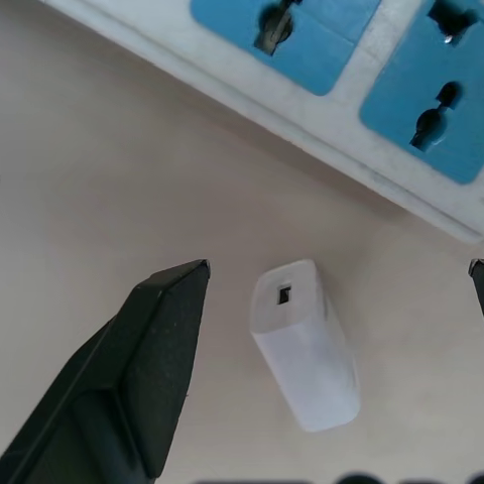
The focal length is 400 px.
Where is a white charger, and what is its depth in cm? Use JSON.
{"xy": [305, 346], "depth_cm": 11.6}
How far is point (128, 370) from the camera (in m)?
0.061
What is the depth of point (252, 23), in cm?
8.6
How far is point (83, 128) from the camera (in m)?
0.114
